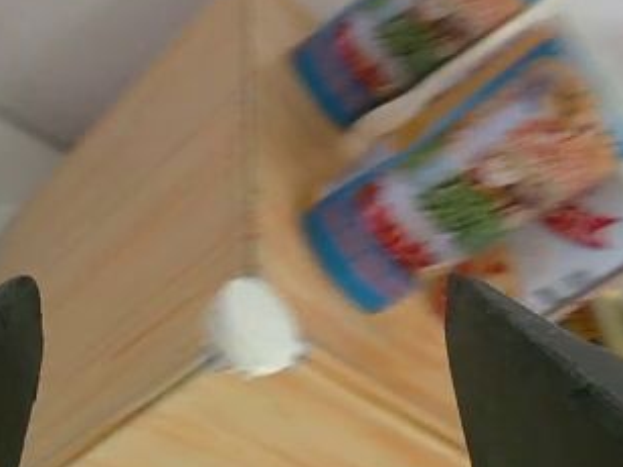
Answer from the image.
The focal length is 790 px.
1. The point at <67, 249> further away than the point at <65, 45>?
No
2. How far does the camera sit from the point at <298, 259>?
Around 34 centimeters
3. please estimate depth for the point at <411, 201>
Around 33 centimeters
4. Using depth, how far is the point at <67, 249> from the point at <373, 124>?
Around 20 centimeters
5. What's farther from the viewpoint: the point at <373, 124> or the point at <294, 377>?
The point at <373, 124>
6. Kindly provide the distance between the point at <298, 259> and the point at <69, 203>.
Around 25 centimeters
